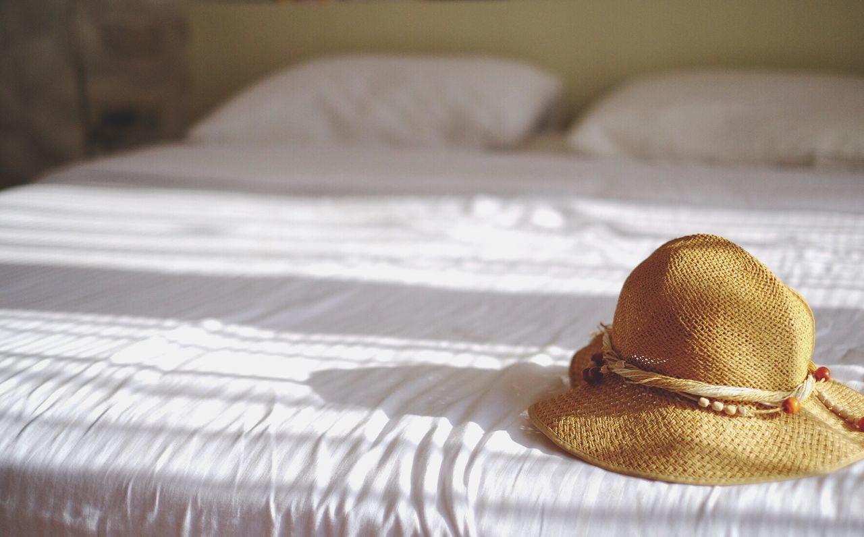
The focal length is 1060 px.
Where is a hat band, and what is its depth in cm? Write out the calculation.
Position in the image: (719, 392)
Endpoints: (592, 358), (861, 420)
Span in the image = sqrt((861 - 592)^2 + (420 - 358)^2) = 276 px
True span ≈ 22.0 cm
Distance from the camera = focal length * true span / span in the image = 1060 * 22.0 / 276 = 84.5 cm
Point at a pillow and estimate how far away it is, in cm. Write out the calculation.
Position in the image: (389, 102)
Endpoints: (192, 129), (560, 95)
Span in the image = sqrt((560 - 192)^2 + (129 - 95)^2) = 370 px
True span ≈ 77.8 cm
Distance from the camera = focal length * true span / span in the image = 1060 * 77.8 / 370 = 222.9 cm
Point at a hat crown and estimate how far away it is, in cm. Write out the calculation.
Position in the image: (713, 318)
Endpoints: (621, 290), (813, 345)
Span in the image = sqrt((813 - 621)^2 + (345 - 290)^2) = 200 px
True span ≈ 15.9 cm
Distance from the camera = focal length * true span / span in the image = 1060 * 15.9 / 200 = 84.3 cm
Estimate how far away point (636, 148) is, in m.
1.971
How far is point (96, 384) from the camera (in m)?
0.962
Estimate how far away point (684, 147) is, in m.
1.912
